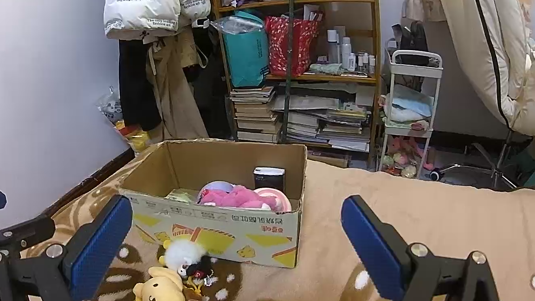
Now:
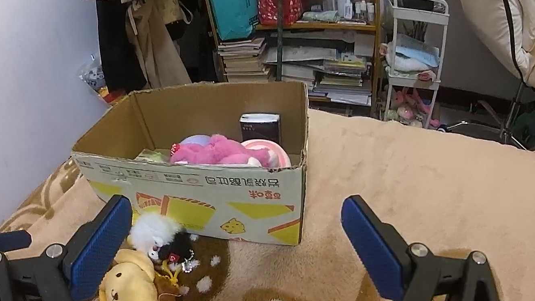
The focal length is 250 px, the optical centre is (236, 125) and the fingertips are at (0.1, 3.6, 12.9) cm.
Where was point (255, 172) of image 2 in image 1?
[267, 213]
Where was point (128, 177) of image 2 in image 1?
[169, 212]
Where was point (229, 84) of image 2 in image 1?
[246, 142]
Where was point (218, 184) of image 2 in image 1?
[240, 221]
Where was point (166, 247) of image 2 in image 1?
[194, 265]
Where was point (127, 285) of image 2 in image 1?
[162, 292]
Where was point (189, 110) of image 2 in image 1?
[211, 160]
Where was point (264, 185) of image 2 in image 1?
[272, 223]
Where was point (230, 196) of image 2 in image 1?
[248, 229]
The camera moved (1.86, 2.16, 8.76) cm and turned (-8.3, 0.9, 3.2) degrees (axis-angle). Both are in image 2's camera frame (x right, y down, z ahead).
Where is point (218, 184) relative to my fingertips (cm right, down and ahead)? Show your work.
Same point in image 1: (240, 221)
Lens distortion: small
Corrected for the turn = (240, 221) rotated by (8.3, -0.9, -3.2) degrees = (240, 181)
Shift in x = 240 - 218 = 22 px
Pixels from centre = 240 - 236 = 4 px
Depth = (focal length × move right - pixels from centre × move ahead) / shift = (250 × 1.86 - 4 × 8.76) / 22 = (465 - 35.04) / 22 = 429.96 / 22 = 19.5 cm
Right of the camera = (x - centre x) × depth / focal length = (218 - 236) × 19.5 / 250 = -1.4 cm
Down from the camera = (y - centre y) × depth / focal length = (184 - 125) × 19.5 / 250 = 4.6 cm
From the fingertips = (right, down, depth) - fingertips = (-1.4, 4.6, 19.5) - (0.1, 3.6, 12.9) = (-1.5, 1.0, 6.6) cm
Between the fingers? no
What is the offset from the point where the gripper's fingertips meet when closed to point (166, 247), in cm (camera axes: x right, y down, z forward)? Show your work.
Same point in image 1: (194, 265)
Lens distortion: too large to triangulate
Estimated depth ≈ 22.2 cm
Right of the camera ≈ -7.0 cm
Down from the camera ≈ 12.2 cm
From the fingertips = (right, down, depth) - fingertips = (-7.0, 12.2, 22.2) - (0.1, 3.6, 12.9) = (-7.1, 8.6, 9.3) cm
Between the fingers? no
